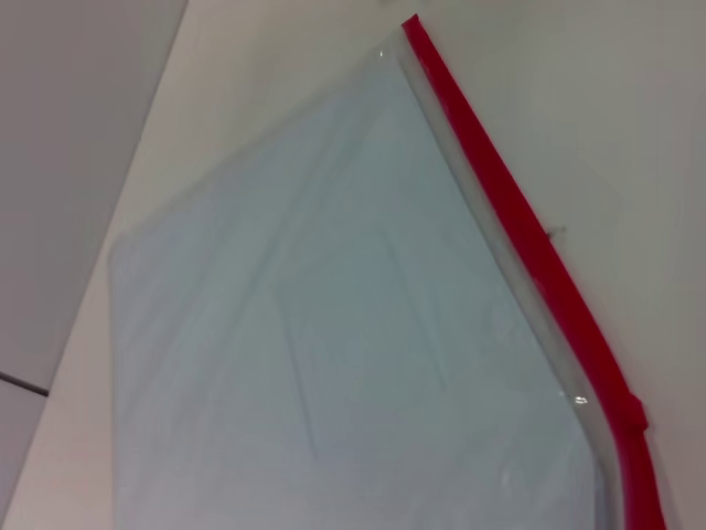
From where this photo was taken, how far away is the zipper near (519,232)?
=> 23.5 centimeters.
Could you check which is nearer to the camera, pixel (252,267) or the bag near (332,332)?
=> The bag near (332,332).
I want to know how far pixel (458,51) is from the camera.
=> 30.2 centimeters.
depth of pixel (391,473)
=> 21.9 centimeters.
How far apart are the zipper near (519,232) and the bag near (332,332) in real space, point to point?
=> 8.1 centimeters.
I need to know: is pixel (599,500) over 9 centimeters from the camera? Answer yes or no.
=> Yes.
